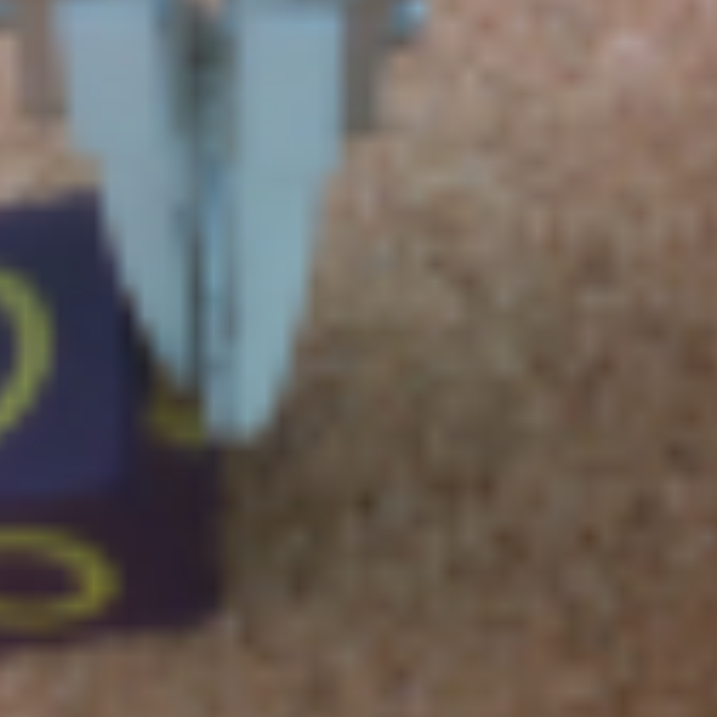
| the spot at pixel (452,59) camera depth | 22.9 centimetres. |
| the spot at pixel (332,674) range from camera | 19.3 centimetres. |
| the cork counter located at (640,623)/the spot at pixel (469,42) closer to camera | The cork counter located at (640,623). |
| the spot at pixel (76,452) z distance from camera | 16.6 centimetres. |
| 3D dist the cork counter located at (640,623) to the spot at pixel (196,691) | 4.8 centimetres. |
